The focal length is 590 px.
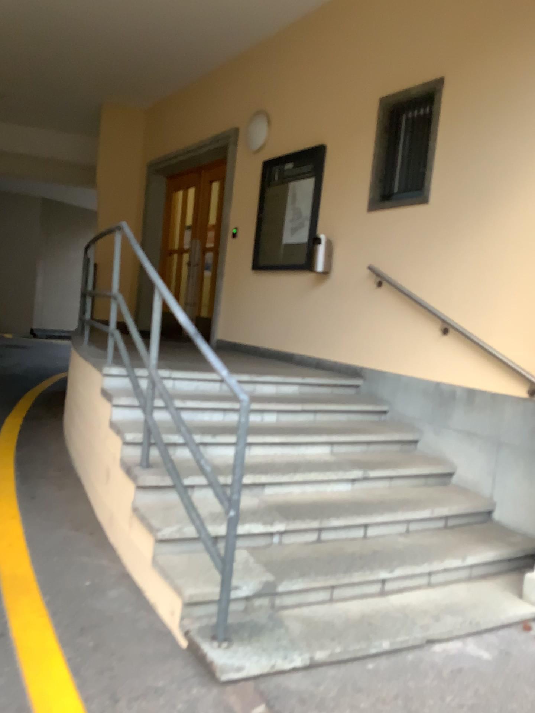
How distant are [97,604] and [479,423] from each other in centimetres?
247

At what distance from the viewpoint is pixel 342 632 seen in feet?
8.23

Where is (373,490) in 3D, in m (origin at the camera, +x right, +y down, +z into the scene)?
(0.64, 0.85, 3.52)

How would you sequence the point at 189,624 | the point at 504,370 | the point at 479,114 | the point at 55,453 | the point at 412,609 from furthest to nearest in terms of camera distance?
the point at 55,453, the point at 479,114, the point at 504,370, the point at 412,609, the point at 189,624

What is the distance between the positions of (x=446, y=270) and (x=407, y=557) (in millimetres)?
1989

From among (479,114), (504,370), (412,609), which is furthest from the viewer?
(479,114)

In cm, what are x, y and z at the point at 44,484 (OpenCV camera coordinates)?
(-154, 94, 409)

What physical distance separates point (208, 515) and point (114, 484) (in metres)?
0.58

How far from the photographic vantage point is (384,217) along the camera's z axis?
4609mm

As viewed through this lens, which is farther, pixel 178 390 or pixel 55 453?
pixel 55 453

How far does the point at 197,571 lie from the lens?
2621mm

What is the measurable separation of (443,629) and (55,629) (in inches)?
66.5

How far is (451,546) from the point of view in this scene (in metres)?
3.25

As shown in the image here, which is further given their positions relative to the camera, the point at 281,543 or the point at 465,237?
the point at 465,237

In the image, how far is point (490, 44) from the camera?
12.6 ft

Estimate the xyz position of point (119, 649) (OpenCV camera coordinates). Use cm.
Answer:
(-59, 120, 235)

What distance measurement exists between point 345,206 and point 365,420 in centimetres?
184

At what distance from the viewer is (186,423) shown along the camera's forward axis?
11.7 feet

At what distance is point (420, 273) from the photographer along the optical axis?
4281 millimetres

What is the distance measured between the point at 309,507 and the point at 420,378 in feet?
4.93

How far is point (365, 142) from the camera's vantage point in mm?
4824

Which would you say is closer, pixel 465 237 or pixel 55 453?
pixel 465 237

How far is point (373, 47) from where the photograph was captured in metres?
4.78
